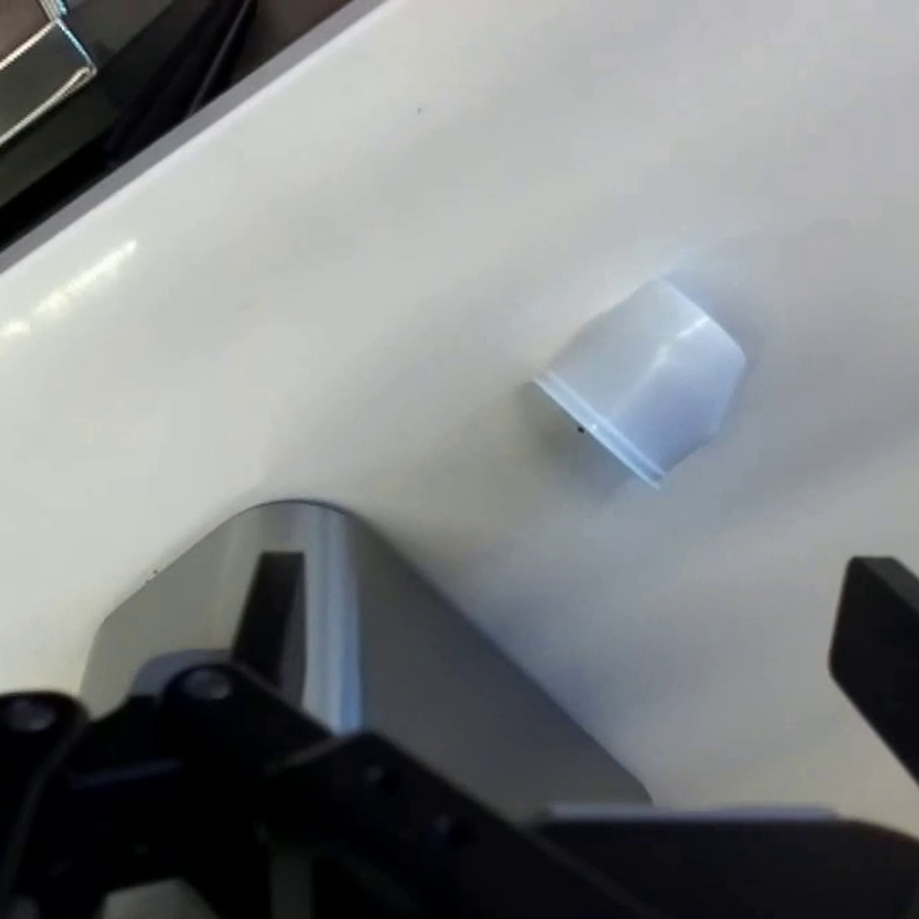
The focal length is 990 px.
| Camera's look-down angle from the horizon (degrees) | 58° |
